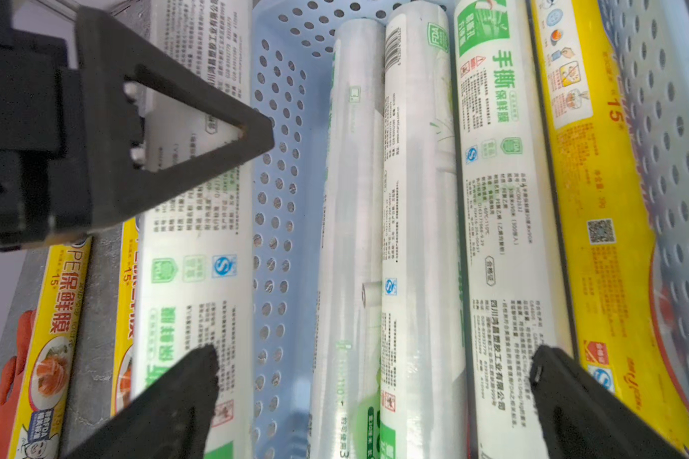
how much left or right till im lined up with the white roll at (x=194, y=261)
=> 7.2 centimetres to the left.
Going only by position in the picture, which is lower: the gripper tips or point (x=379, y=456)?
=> Point (x=379, y=456).
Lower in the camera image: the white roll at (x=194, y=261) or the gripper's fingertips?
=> The gripper's fingertips.
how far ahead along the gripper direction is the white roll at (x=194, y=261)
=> Roughly 4.6 centimetres.
